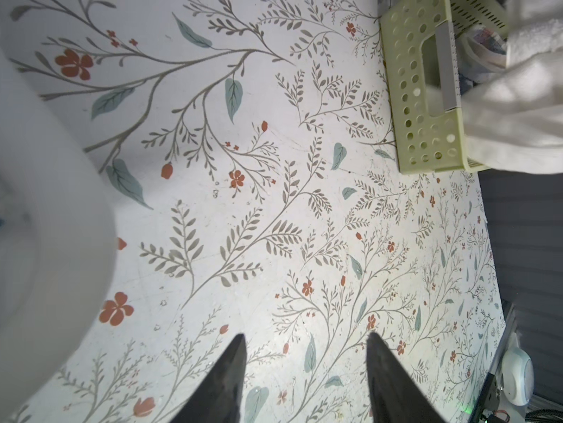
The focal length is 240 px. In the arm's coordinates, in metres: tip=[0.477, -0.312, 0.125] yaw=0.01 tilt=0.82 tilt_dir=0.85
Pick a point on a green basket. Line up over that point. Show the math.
Green basket: at (419, 24)
Spot straight below the gripper: (221, 298)
Offset right in the image ≈ 0.186 m
Offset up in the image ≈ 0.263 m
Image right, in the arm's axes = (cos(yaw), sin(yaw)) = (cos(0.01), sin(0.01)) = (1.000, 0.010)
Image up, in the arm's axes = (-sin(yaw), cos(yaw)) = (-0.010, 1.000)
Move = offset right × image right + offset up × image up = 0.186 × (1.000, 0.010) + 0.263 × (-0.010, 1.000) = (0.183, 0.265) m
New position = tip + move = (0.477, -0.312) + (0.183, 0.265) = (0.660, -0.047) m
Distance to move = √(0.183² + 0.265²) = 0.322 m
Lined up before the move (within 0.02 m)? 0.322 ≥ 0.02, so no
